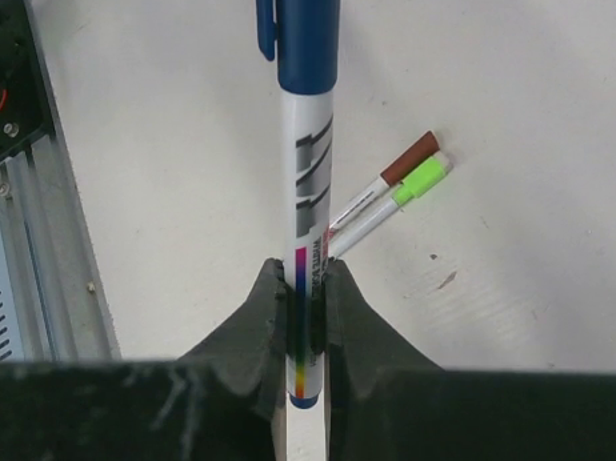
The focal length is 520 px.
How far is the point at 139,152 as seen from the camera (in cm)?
41.8

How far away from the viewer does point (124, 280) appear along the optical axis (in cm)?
39.5

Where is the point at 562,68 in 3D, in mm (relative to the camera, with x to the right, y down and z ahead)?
(155, -99, 309)

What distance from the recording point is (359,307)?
0.108 meters

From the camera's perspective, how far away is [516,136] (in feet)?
1.018

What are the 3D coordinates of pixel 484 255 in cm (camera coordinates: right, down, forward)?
(10.3, 1.4, 30.3)

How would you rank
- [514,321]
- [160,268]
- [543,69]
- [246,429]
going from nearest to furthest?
1. [246,429]
2. [514,321]
3. [543,69]
4. [160,268]

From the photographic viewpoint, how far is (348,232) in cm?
33.0

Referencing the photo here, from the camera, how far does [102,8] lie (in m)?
0.475

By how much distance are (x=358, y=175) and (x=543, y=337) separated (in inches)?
5.82

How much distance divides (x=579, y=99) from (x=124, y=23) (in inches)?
14.88

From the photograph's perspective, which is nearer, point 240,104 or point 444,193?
point 444,193

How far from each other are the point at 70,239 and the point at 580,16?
408 mm

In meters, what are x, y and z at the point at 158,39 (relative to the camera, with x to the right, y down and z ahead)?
(-0.129, -0.164, 0.439)

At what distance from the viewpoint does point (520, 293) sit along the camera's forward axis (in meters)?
0.291

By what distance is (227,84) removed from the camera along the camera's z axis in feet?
1.314

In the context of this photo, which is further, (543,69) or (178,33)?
(178,33)

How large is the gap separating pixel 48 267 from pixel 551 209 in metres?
0.381

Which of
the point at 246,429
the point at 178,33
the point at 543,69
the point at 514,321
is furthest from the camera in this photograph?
the point at 178,33

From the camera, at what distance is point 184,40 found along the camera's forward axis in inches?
16.81

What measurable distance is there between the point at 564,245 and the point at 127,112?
347 mm

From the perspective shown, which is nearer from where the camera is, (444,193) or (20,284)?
(444,193)

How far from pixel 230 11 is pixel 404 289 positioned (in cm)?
26.7
